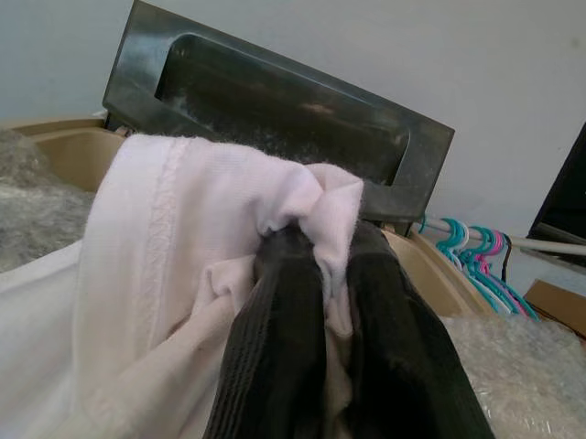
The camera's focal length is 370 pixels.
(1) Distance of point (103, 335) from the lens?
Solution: Roughly 0.081 m.
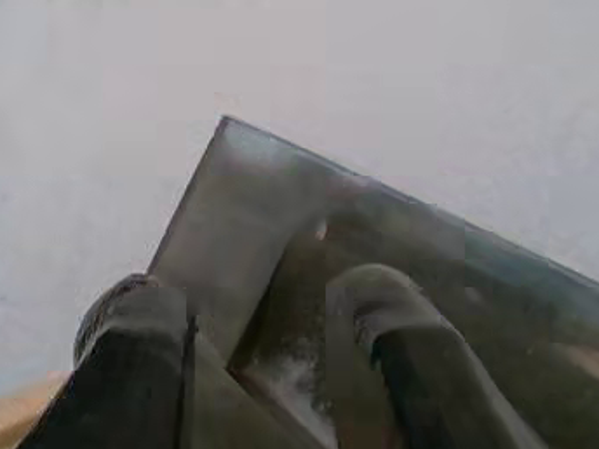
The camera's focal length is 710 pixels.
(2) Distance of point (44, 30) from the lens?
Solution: Roughly 0.514 m.
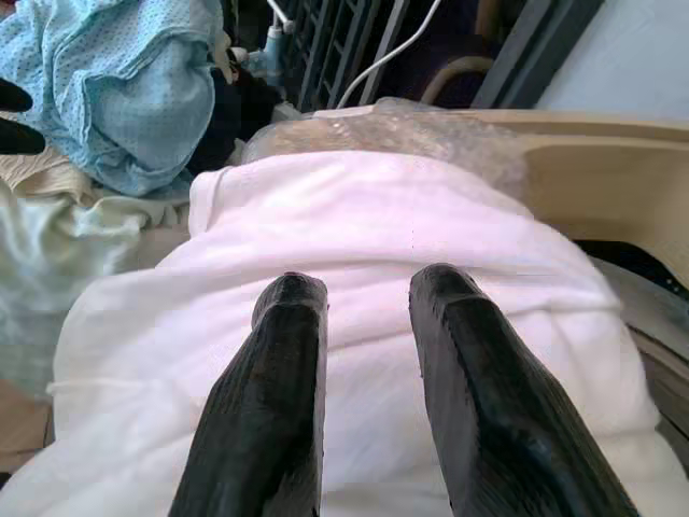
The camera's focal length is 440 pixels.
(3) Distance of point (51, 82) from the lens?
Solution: Roughly 0.393 m.
